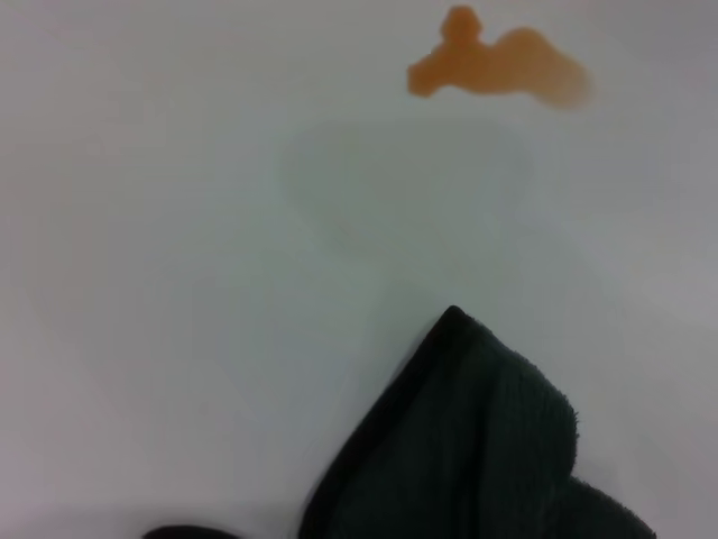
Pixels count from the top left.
So how far away from us is the stains @ (494, 69) in this picture?
Answer:
31.1 cm
Please report the distance between the lens and the spot at pixel (297, 283).
Answer:
24.8 cm
Along the viewing direction, how far away is the spot at pixel (325, 173)?
Answer:
27.2 cm
Roughly how much farther back than the spot at pixel (181, 334) is the spot at pixel (611, 43)?
Answer:
9.4 cm
